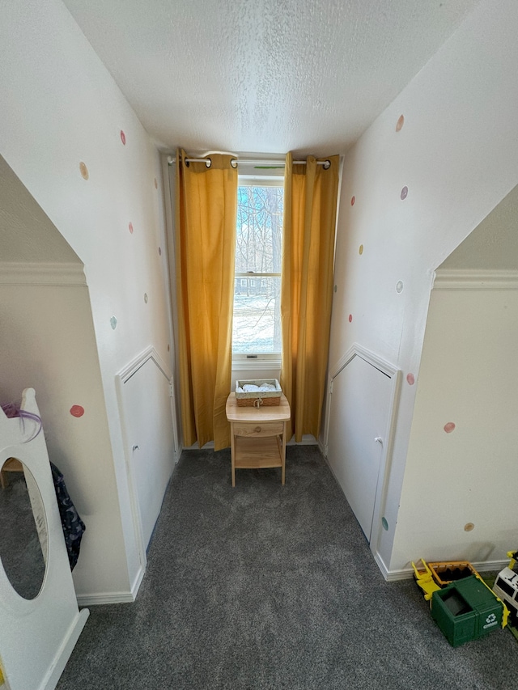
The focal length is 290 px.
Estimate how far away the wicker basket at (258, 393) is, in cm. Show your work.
Edges: (235, 394), (282, 392)
Actual size ≈ 34.9 cm
Size in the image = √((282 − 235)² + (394 − 392)²) = 47 px
Depth = focal length × actual size ÷ size in the image = 290 × 34.9 ÷ 47 = 215.3 cm
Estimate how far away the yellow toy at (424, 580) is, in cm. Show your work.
Edges: (411, 561), (431, 599)
Actual size ≈ 20.8 cm
Size in the image = √((431 − 411)² + (599 − 561)²) = 43 px
Depth = focal length × actual size ÷ size in the image = 290 × 20.8 ÷ 43 = 140.3 cm
